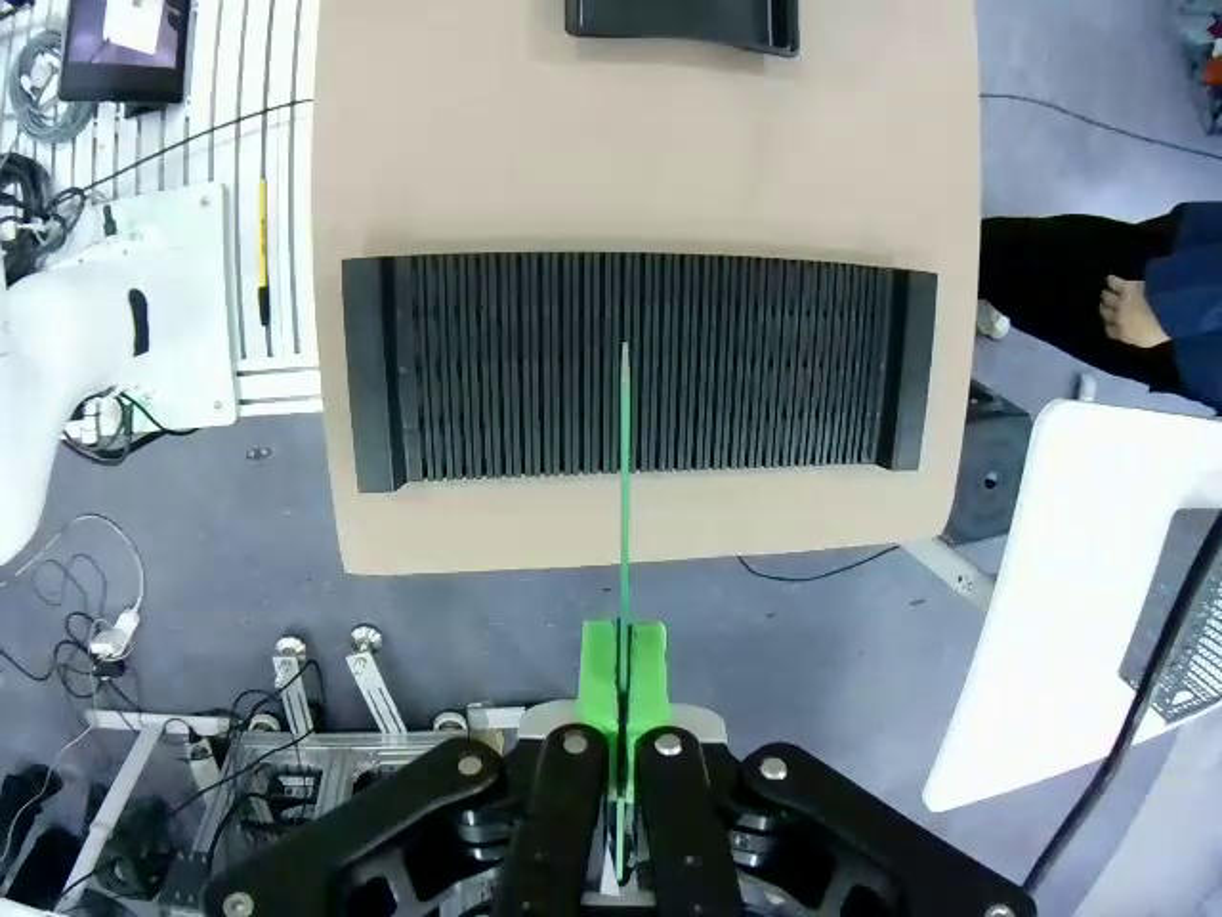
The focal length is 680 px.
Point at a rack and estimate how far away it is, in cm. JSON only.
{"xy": [480, 365], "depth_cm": 51.8}
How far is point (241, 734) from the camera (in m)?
1.477
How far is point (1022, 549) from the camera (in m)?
0.709
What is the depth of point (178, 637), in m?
1.506
